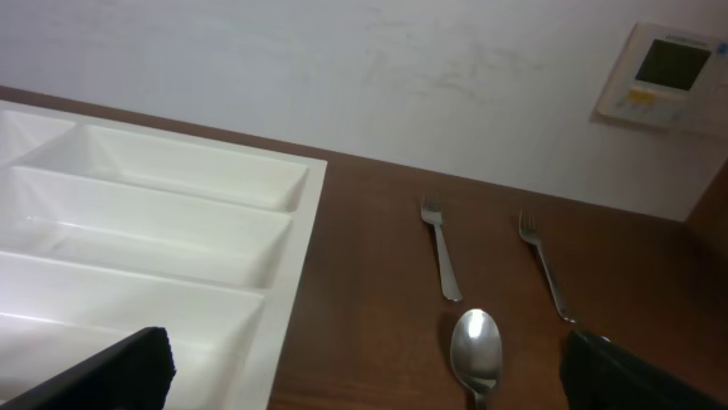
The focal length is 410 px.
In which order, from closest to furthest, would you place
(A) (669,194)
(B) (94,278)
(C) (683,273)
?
(B) (94,278)
(C) (683,273)
(A) (669,194)

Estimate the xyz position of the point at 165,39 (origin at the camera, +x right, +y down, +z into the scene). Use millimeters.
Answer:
(-271, -225, 547)

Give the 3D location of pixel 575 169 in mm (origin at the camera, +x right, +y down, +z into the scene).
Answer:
(326, -56, 627)

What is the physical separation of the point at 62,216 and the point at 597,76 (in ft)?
2.15

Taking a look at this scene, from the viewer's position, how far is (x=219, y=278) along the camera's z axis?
1.120 ft

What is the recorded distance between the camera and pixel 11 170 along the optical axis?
1.116ft

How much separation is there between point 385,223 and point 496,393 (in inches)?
8.70

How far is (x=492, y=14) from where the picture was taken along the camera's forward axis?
1.733ft

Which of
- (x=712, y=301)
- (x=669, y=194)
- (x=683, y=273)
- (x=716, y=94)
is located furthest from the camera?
(x=669, y=194)

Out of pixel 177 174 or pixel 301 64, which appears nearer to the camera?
pixel 177 174

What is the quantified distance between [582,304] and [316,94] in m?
0.42

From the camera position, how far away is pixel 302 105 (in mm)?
589

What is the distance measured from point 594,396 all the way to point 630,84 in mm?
617

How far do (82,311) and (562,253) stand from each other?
48.7 cm

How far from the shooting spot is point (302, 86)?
576 millimetres

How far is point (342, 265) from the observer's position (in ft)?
1.28

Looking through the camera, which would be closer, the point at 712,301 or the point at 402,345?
the point at 402,345

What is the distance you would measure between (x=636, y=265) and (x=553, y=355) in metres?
0.25

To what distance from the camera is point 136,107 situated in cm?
59.2

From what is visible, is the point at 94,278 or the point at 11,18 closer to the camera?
the point at 94,278

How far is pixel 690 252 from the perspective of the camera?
577 millimetres

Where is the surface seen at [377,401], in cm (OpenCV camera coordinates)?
(0.9, 13.2, 27.6)

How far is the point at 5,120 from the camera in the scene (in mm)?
422
